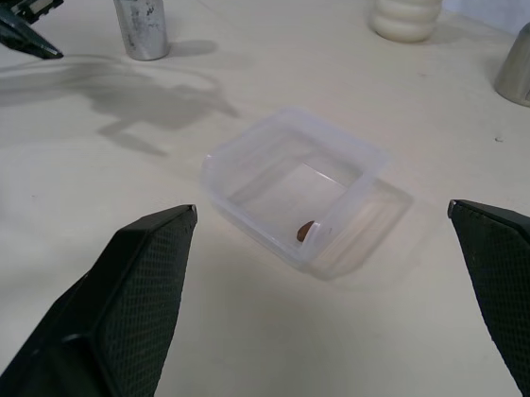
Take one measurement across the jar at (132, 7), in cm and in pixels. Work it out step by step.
Physical size ≈ 5.2 cm
Edges: (116, 10), (163, 2)
Apparent size = √((163 - 116)² + (10 - 2)²) = 48 px
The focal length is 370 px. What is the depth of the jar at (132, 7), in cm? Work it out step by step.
Depth = focal length × physical size / apparent size = 370 × 5.2 / 48 = 40.1 cm
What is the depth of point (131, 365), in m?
0.064
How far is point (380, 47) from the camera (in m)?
0.555
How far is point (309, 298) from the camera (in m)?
0.243
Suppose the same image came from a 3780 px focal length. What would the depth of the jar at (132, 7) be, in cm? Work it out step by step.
Depth = focal length × physical size / apparent size = 3780 × 5.2 / 48 = 409.5 cm
